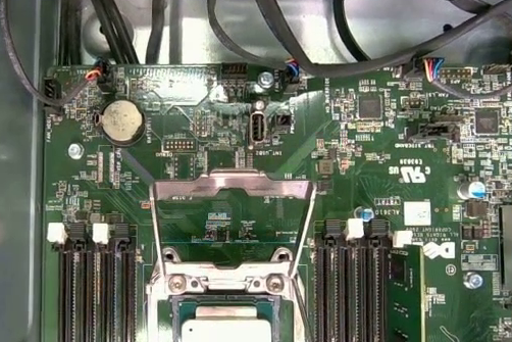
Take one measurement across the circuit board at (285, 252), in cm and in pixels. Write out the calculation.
True size ~ 22.4 cm
Opposite edges: (44, 252), (501, 252)
Size in pixels = 501 - 44 = 457 px
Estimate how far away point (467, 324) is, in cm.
19.4
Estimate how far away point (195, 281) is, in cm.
19.2
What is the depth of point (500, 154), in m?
0.198
